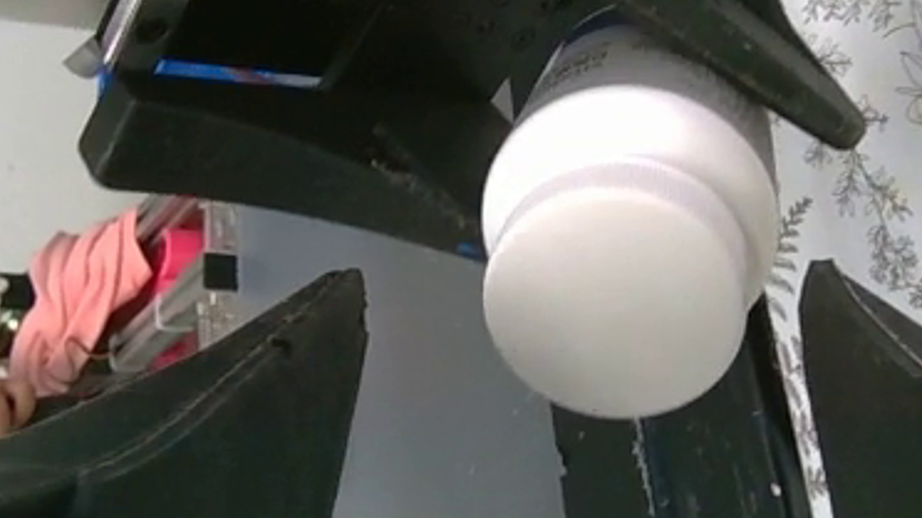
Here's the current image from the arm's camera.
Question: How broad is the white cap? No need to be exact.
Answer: 40 millimeters.

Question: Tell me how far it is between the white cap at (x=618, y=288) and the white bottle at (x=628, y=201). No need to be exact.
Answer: 13 millimeters.

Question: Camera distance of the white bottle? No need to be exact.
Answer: 135 millimeters.

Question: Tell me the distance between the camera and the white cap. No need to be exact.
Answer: 140 millimeters.

